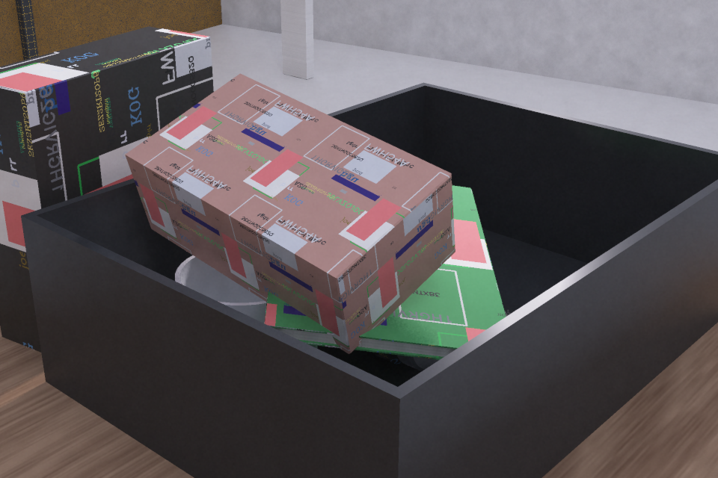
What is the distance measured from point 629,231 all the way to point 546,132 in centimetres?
10.3

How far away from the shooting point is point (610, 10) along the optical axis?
3.47 metres

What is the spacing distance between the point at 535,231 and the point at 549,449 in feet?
1.01

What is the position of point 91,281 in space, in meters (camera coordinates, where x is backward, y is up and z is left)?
(-0.580, -0.025, 0.155)

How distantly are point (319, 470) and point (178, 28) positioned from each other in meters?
3.95

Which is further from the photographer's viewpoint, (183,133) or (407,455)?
(183,133)

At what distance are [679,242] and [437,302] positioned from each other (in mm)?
164

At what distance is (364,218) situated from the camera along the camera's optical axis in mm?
538

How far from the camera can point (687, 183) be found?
0.74m

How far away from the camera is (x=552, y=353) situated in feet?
1.76

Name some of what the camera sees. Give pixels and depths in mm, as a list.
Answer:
- box [297, 205]: 551 mm

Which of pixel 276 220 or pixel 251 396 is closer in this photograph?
pixel 251 396

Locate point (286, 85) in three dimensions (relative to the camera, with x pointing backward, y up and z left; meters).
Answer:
(-3.573, 0.550, 0.258)

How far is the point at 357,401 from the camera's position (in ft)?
1.48

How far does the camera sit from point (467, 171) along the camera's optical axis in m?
0.88

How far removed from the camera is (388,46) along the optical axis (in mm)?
4025

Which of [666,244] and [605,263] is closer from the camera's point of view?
[605,263]

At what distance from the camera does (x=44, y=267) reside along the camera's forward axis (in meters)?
0.61
